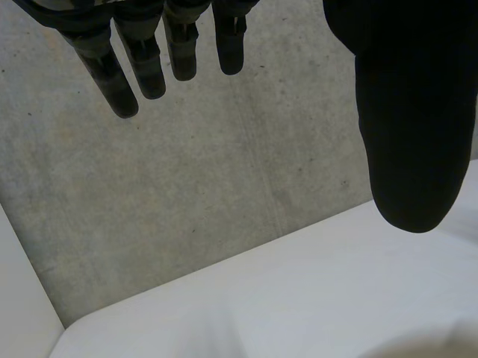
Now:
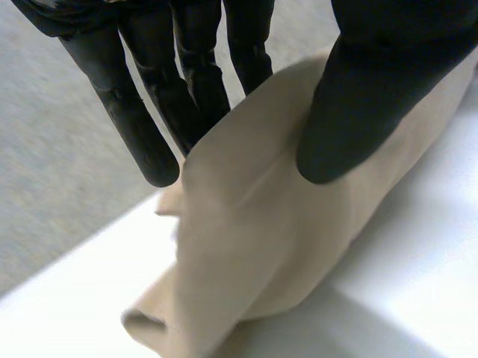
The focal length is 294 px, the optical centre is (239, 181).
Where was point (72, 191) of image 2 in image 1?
[186, 231]
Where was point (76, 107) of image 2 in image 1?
[209, 163]
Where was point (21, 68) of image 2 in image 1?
[178, 126]
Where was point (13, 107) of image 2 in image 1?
[164, 155]
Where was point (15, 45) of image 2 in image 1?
[180, 107]
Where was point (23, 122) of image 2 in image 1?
[167, 169]
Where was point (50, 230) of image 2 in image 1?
[160, 260]
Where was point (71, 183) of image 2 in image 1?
[187, 225]
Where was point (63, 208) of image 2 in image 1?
[175, 244]
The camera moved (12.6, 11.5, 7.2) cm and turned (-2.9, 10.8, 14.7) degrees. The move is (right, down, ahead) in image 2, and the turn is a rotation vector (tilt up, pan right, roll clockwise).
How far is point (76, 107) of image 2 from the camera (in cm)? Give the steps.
In image 1: (209, 163)
Lens distortion: small
With the camera's turn undone = (209, 163) rotated by (2.9, -10.8, -14.7) degrees = (146, 163)
Parallax in x = 146 - 76 = 70 px
Pixels from centre = 146 - 239 = -93 px
Depth = (focal length * move right - pixels from centre * move ahead) / parallax = (294 * 12.6 - (-93) * 7.2) / 70 = (3704.4 - (-669.6)) / 70 = 4374 / 70 = 62.5 cm
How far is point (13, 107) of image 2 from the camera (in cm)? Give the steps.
In image 1: (164, 155)
Lens distortion: small
With the camera's turn undone = (164, 155) rotated by (2.9, -10.8, -14.7) degrees = (95, 167)
Parallax in x = 95 - 13 = 82 px
Pixels from centre = 95 - 239 = -144 px
Depth = (focal length * move right - pixels from centre * move ahead) / parallax = (294 * 12.6 - (-144) * 7.2) / 82 = (3704.4 - (-1036.8)) / 82 = 4741.2 / 82 = 57.8 cm
